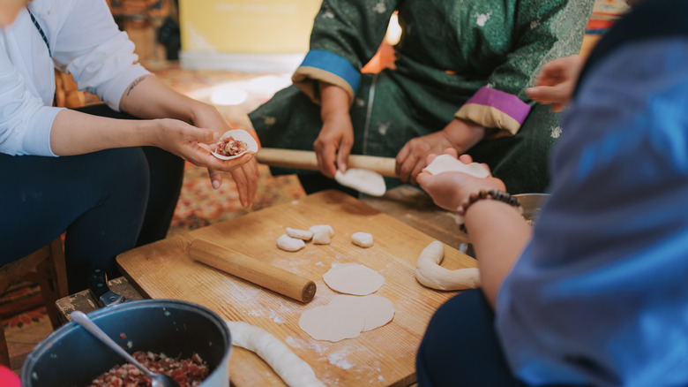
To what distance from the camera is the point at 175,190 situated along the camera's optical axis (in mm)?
1500

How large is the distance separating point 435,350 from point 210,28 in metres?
4.95

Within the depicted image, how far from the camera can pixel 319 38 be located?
1.71 metres

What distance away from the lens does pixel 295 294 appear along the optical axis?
3.28 ft

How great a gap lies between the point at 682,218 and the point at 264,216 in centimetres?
112

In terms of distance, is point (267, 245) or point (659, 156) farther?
point (267, 245)

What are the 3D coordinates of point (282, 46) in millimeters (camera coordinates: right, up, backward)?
(-627, 1501, -5020)

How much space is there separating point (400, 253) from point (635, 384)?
0.81 metres

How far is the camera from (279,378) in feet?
2.71

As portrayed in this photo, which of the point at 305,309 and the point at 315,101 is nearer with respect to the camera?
the point at 305,309

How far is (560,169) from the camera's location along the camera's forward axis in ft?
1.46

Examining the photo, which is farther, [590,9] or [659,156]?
[590,9]

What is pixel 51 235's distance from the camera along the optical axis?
1083 millimetres

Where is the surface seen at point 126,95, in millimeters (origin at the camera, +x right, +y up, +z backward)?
(-595, 267, -1345)

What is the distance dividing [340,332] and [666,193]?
66 centimetres

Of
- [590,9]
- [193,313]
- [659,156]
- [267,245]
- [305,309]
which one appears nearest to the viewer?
[659,156]

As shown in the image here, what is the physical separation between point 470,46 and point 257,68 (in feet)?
12.1

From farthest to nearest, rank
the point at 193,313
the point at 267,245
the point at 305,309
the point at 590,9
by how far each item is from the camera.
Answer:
the point at 590,9, the point at 267,245, the point at 305,309, the point at 193,313

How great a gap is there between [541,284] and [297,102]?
144 centimetres

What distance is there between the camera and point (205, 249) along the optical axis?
3.65ft

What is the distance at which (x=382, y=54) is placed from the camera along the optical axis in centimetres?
227

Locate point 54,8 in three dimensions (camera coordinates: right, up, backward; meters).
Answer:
(-0.68, 0.43, -1.15)

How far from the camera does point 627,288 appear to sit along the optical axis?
400 millimetres
